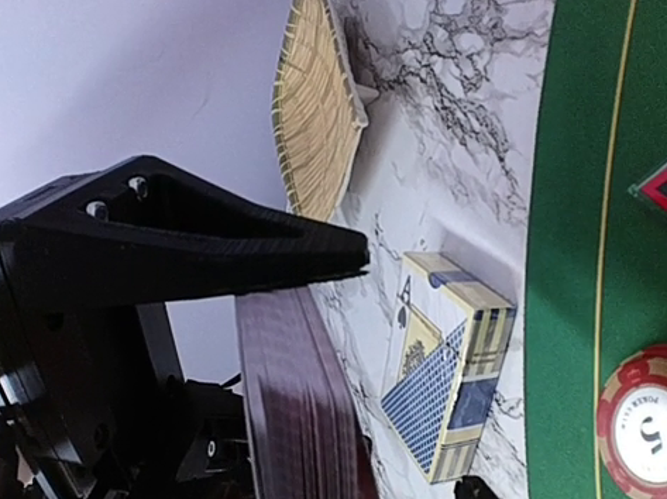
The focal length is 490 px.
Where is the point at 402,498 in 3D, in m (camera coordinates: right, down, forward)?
(0.042, 0.152, 0.269)

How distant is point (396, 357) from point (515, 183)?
0.342ft

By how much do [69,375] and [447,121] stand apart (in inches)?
7.65

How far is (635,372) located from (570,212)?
0.061 metres

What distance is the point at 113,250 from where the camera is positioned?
0.092 m

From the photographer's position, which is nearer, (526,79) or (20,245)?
(20,245)

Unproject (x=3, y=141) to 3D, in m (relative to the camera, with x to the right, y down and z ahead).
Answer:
(-0.374, -0.123, 0.455)

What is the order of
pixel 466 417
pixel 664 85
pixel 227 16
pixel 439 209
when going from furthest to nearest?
pixel 227 16, pixel 439 209, pixel 466 417, pixel 664 85

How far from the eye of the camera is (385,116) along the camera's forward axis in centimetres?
29.5

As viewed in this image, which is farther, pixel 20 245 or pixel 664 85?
pixel 664 85

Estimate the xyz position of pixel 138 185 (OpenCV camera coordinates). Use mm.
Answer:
(-51, -17, 120)

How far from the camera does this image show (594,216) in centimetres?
13.8

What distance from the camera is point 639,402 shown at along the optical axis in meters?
0.104

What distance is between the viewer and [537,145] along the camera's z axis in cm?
16.3

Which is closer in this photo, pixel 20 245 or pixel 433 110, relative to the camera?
pixel 20 245

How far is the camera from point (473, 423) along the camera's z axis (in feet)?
0.630

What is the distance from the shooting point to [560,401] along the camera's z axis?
0.493ft

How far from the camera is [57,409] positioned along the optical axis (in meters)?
0.103

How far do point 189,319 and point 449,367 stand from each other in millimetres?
521

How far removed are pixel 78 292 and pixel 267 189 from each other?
1.653ft

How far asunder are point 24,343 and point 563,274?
160 millimetres

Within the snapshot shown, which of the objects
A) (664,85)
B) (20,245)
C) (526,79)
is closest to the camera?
(20,245)

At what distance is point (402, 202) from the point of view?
0.906ft
